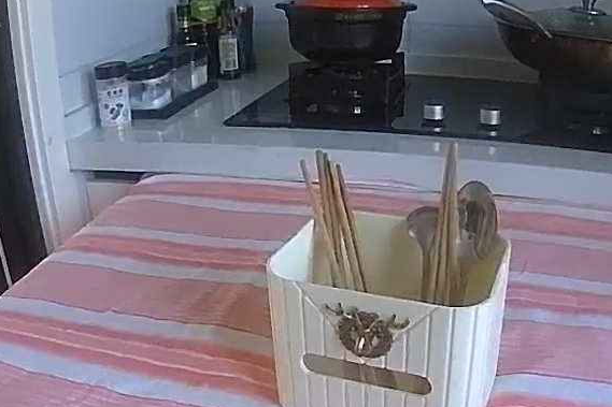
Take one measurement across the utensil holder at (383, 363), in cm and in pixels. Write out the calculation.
True size ≈ 16.3 cm
Opposite edges: (269, 304), (498, 349)
Size in pixels = sqrt((498 - 269)^2 + (349 - 304)^2) = 233 px
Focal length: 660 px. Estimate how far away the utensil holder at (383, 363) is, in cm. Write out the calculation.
Depth = focal length * true size / size in pixels = 660 * 16.3 / 233 = 46.2 cm
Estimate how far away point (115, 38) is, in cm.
107.8
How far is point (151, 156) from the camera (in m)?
0.969
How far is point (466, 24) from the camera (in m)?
1.316
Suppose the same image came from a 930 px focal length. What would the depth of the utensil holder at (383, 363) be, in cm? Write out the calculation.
Depth = focal length * true size / size in pixels = 930 * 16.3 / 233 = 65.1 cm
